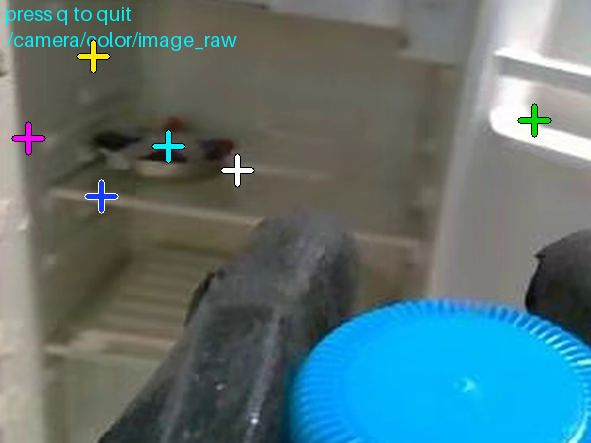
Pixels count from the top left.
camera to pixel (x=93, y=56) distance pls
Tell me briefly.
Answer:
The depth of pixel (x=93, y=56) is 0.866 meters.
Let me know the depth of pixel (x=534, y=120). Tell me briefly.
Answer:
The distance from the camera to pixel (x=534, y=120) is 0.504 meters.
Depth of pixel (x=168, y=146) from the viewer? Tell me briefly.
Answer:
The distance from the camera to pixel (x=168, y=146) is 0.899 meters.
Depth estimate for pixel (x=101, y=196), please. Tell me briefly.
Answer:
The camera depth at pixel (x=101, y=196) is 0.820 meters.
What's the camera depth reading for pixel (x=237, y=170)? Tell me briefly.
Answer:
The z-distance from the camera to pixel (x=237, y=170) is 0.848 meters.
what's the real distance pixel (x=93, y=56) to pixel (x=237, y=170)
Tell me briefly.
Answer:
The 3D distance between pixel (x=93, y=56) and pixel (x=237, y=170) comes to 0.197 meters.
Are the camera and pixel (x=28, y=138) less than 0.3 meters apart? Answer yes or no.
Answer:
No
